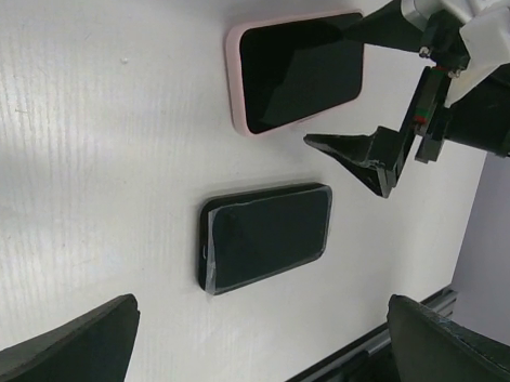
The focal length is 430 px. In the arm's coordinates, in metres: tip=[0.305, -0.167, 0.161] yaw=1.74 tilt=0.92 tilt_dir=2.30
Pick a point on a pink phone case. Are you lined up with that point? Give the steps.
Pink phone case: at (237, 31)
Spot straight below the gripper: (72, 209)
Gap right in the image: about 0.124 m
Gap up in the image: about 0.090 m
Image right, in the arm's axes = (cos(yaw), sin(yaw)) = (cos(1.74), sin(1.74)) = (-0.168, 0.986)
Image up, in the arm's axes = (-sin(yaw), cos(yaw)) = (-0.986, -0.168)
Move = gap right * image right + gap up * image up = 0.124 * (-0.168, 0.986) + 0.090 * (-0.986, -0.168) = (-0.110, 0.107) m
New position = tip + move = (0.305, -0.167) + (-0.110, 0.107) = (0.195, -0.060) m
Distance to move = sqrt((-0.110)^2 + 0.107^2) = 0.153 m
Lined up (within 0.02 m)? 0.153 >= 0.02, so no
